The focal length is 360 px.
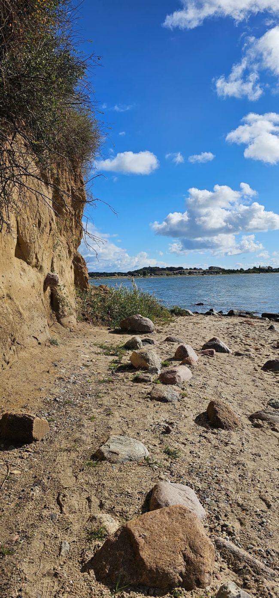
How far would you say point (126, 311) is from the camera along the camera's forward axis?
11.9 metres

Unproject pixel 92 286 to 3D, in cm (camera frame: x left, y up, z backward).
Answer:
(184, 50, -1412)

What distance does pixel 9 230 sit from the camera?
553cm

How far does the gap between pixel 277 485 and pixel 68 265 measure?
7.66 metres

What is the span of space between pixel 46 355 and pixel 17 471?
3.13 meters

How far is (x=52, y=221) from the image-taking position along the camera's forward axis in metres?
7.96

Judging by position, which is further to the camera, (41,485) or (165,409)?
(165,409)

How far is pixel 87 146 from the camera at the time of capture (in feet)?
30.8

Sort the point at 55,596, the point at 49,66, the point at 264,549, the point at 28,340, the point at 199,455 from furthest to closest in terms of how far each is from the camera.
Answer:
the point at 28,340, the point at 49,66, the point at 199,455, the point at 264,549, the point at 55,596

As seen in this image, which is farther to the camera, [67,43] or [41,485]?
[67,43]

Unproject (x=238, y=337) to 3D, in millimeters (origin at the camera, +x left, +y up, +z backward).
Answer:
(-3340, -1311, -12180)

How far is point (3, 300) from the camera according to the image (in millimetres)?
5426

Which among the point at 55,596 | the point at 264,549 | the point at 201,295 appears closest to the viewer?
the point at 55,596

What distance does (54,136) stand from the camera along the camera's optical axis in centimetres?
549

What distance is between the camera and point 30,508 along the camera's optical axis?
9.61 ft

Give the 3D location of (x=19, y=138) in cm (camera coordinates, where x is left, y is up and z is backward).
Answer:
(183, 246, -552)

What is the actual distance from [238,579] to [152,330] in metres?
8.80

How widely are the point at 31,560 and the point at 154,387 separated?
11.1 ft

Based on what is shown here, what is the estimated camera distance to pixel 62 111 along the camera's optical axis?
18.0ft

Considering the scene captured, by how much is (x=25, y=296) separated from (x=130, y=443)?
3.50 metres

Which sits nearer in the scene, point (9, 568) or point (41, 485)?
point (9, 568)

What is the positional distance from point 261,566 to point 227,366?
5559mm

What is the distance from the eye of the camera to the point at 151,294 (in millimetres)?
15039
